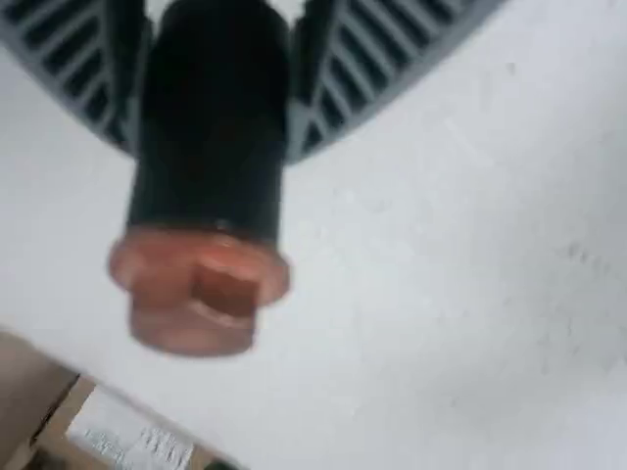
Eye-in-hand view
How much distance separates the camera from the spot at pixel <393, 216>? No need to be exact.
13 inches
Seen from the camera, which is farther off, the black sleeve located at <212, 117> or the spot at pixel <345, 446>?
The spot at pixel <345, 446>
What distance is the spot at pixel <58, 304> from the camera at? No need to be exact.
12 inches
What distance is the spot at pixel <354, 166> from the camera at? No need to be exact.
12 inches
